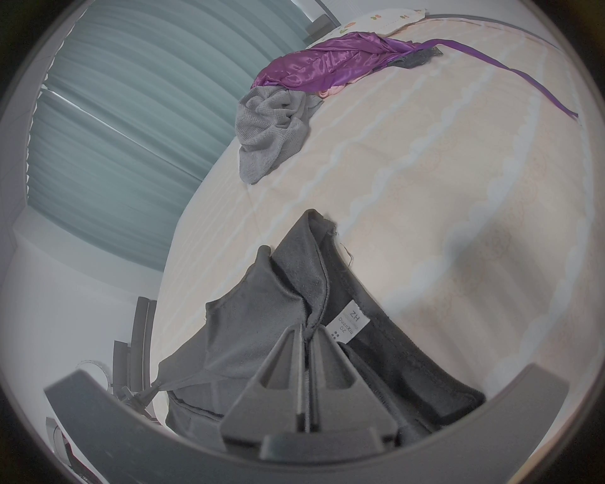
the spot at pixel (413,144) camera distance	0.119 metres
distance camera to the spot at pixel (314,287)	0.117 metres
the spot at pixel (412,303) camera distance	0.085 metres
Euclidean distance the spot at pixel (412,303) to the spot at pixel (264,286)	0.124 metres
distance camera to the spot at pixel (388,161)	0.130 metres
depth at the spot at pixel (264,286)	0.152 metres
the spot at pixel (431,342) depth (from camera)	0.069 metres
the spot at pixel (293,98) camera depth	0.250 metres
